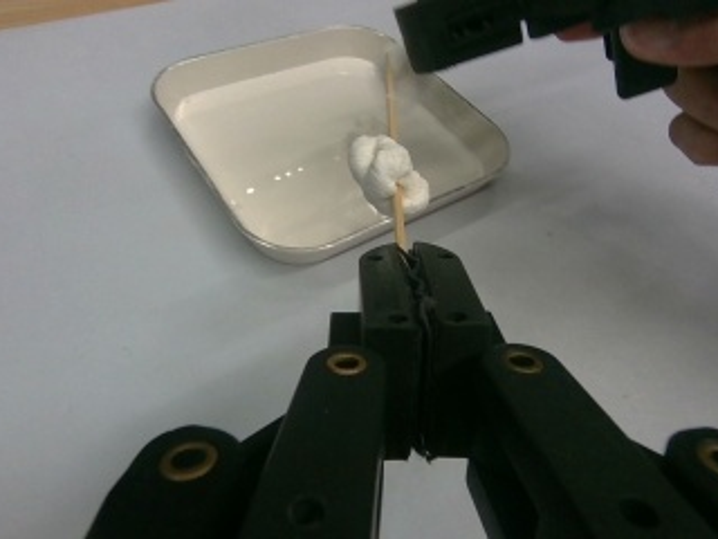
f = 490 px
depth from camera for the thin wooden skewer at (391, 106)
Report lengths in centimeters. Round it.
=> 29 cm.
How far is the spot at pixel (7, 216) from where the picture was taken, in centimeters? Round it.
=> Around 22 cm.
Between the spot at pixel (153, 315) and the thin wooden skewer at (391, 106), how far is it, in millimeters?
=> Just about 178 mm.
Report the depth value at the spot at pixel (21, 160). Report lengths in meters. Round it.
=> Depth: 0.24 m.
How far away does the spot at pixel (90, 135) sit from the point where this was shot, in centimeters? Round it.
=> Around 25 cm.
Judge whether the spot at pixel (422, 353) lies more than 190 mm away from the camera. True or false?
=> False.
